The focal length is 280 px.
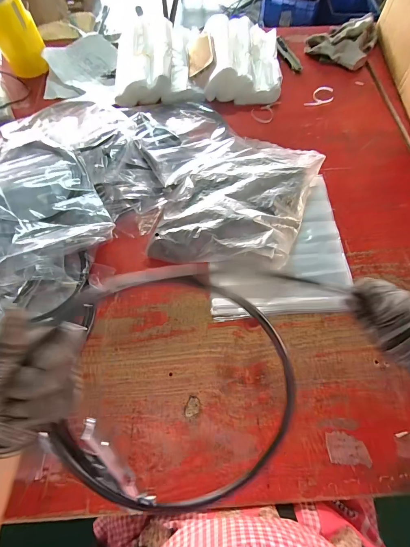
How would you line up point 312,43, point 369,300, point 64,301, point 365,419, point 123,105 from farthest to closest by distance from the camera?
point 312,43 → point 123,105 → point 64,301 → point 365,419 → point 369,300

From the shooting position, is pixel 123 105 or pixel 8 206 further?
pixel 123 105

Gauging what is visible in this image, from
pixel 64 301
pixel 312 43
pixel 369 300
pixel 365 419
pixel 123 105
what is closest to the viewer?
pixel 369 300

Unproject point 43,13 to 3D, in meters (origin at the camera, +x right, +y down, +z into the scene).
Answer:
(-0.991, -1.595, 1.724)

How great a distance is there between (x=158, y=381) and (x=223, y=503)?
0.193 meters

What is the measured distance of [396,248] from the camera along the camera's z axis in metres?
0.569

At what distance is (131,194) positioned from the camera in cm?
58.3

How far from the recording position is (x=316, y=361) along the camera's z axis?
1.566 feet

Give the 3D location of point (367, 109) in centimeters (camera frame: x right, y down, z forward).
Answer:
(41.9, -42.1, 72.3)

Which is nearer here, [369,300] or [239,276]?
[369,300]

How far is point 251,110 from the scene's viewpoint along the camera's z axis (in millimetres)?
731

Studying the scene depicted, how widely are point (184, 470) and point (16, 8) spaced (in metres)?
1.044

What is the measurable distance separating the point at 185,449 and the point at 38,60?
3.254 ft

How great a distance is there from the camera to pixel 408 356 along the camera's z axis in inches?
12.55

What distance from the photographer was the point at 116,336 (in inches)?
19.72

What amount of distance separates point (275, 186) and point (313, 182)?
0.412 ft

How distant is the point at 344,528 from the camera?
0.383 meters

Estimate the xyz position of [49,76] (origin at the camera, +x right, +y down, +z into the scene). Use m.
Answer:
(-0.433, -0.548, 0.783)

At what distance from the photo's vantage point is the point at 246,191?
0.548m

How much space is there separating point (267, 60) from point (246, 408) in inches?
32.87

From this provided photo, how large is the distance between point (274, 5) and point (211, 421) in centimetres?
259.6

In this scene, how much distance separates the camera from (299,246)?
0.565 m

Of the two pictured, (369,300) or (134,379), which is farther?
(134,379)
